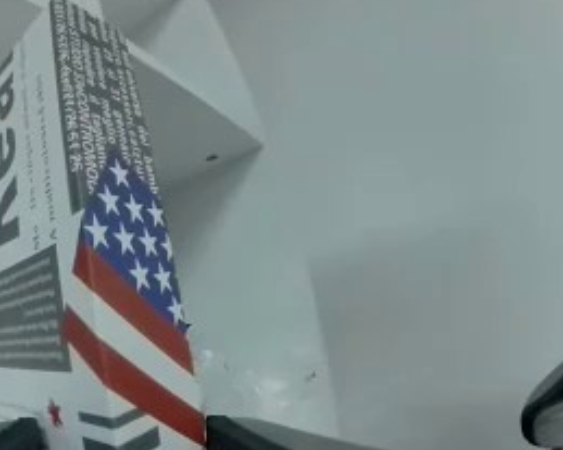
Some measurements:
The point at (355, 70) lies at roughly 54.0cm from the camera.
The distance from the point at (303, 135) to the point at (255, 51) is 19.4cm.
Relative to the camera, the point at (381, 279) sits at a depth of 49.4cm.
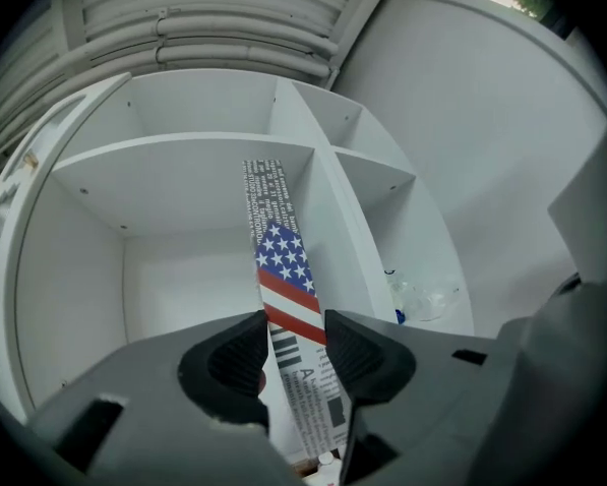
The point at (318, 251) lies at roughly 20.0cm from the camera.
The distance from the point at (341, 316) to the point at (327, 238) is 11.1cm.
Relative to the camera, the point at (364, 139) sits at a depth of 42.0cm.
